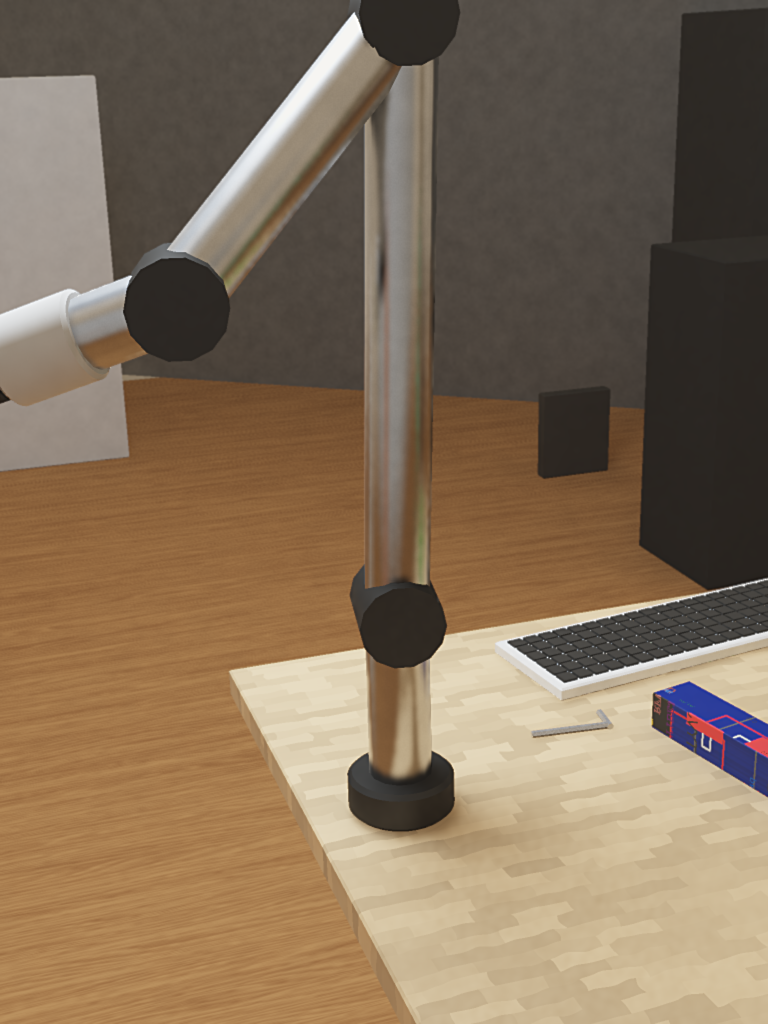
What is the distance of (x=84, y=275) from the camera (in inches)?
170.46

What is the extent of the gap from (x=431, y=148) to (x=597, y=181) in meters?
4.005

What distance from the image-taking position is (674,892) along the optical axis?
1.033 m

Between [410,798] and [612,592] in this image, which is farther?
[612,592]

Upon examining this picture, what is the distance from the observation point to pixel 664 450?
3.432 metres

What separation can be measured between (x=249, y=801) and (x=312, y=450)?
7.452 ft

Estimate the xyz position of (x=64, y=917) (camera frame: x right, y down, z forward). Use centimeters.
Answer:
(-50.5, 64.1, 212.1)

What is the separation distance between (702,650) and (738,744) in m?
0.241

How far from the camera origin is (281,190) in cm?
91.5

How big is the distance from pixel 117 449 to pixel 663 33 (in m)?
2.334

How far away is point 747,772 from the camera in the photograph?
117.5cm

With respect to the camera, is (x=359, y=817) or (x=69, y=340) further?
(x=359, y=817)

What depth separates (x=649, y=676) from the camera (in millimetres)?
1382

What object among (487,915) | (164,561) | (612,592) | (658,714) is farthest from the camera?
(164,561)

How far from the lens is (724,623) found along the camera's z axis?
146.9 centimetres

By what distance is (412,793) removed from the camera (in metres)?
1.114

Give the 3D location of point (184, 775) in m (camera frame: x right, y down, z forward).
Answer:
(-0.376, 0.497, 2.531)
